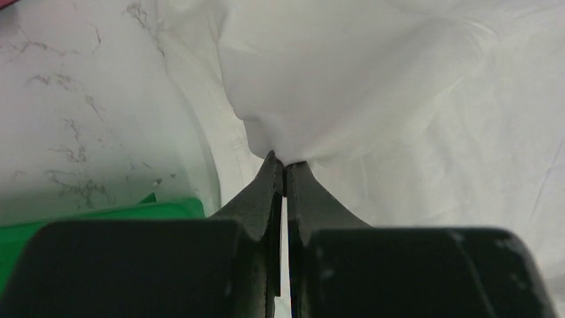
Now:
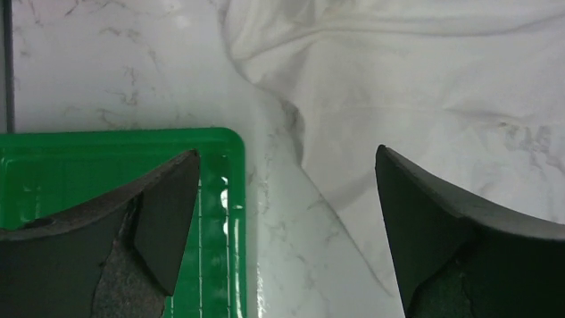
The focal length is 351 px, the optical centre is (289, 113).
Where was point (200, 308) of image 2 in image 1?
out of view
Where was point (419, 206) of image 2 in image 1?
on the gripper
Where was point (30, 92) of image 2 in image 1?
out of view
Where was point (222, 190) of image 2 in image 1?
hidden
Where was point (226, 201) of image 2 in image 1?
hidden
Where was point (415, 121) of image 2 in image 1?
[406, 140]
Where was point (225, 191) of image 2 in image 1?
hidden
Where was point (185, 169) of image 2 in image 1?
on the gripper
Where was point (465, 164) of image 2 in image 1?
[470, 183]
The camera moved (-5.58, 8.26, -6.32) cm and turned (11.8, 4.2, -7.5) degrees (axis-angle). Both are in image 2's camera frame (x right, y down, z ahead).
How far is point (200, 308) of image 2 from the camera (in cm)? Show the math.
Match in image 1: out of view, so can't triangulate
Estimated depth ≈ 31.1 cm
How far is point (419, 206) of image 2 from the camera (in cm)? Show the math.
Match in image 1: it moves with the camera, so can't triangulate
Estimated depth ≈ 10.1 cm
